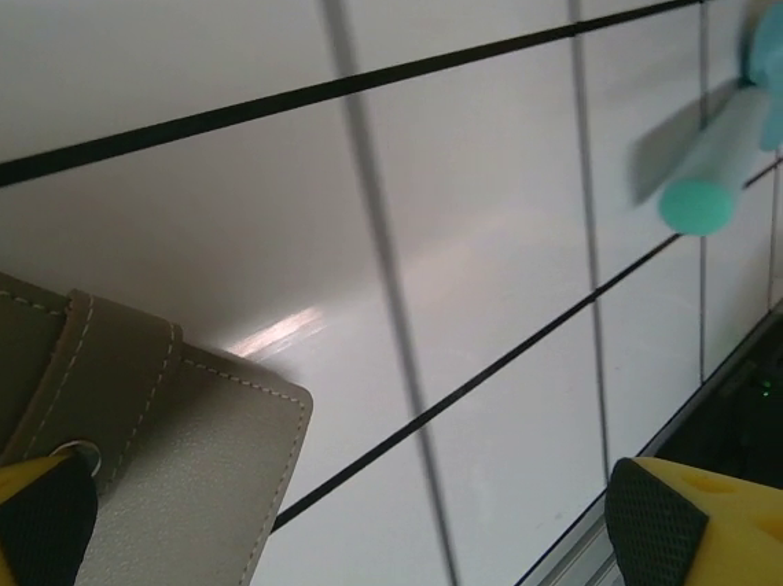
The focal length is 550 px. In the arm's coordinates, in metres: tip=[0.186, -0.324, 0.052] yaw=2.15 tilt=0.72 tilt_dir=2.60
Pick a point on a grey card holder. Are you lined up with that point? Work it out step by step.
Grey card holder: at (21, 371)
Where the gripper would land, going straight down: (254, 419)
Offset right in the picture: about -0.042 m
Offset up in the picture: about 0.019 m
Picture right, in the arm's axes = (cos(yaw), sin(yaw)) = (cos(2.15), sin(2.15)) = (-0.547, 0.837)
Picture up, in the arm's axes = (-sin(yaw), cos(yaw)) = (-0.837, -0.547)
Move = offset right * picture right + offset up * picture up = -0.042 * (-0.547, 0.837) + 0.019 * (-0.837, -0.547) = (0.007, -0.046) m
Target = tip + move = (0.186, -0.324) + (0.007, -0.046) = (0.193, -0.370) m
Length of the move = sqrt(0.007^2 + (-0.046)^2) = 0.047 m
Lined up (within 0.02 m)? 0.047 >= 0.02, so no
